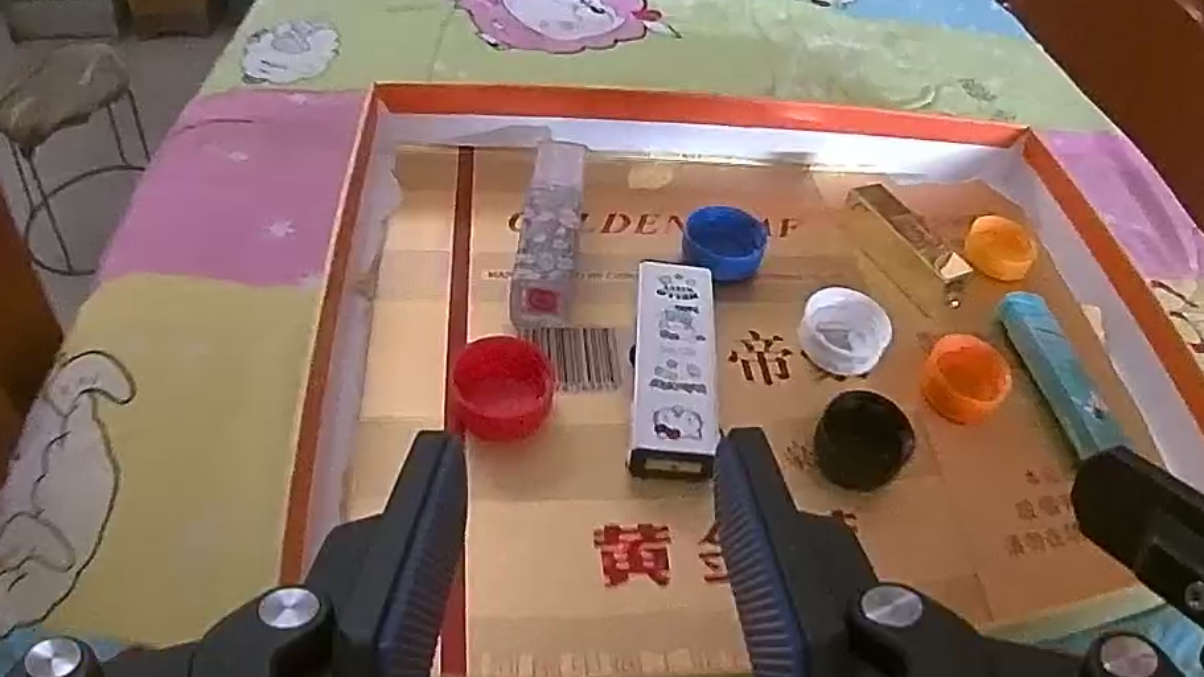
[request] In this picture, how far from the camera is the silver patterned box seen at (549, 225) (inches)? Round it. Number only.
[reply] 11
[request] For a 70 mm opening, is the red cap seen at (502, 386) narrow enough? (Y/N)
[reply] Y
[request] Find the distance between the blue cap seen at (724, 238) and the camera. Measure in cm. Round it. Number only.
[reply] 29
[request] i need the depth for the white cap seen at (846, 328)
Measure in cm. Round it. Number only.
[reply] 26
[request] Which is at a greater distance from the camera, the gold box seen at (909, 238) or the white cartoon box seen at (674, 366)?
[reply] gold box
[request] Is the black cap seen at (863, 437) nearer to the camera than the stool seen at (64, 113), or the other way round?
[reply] black cap
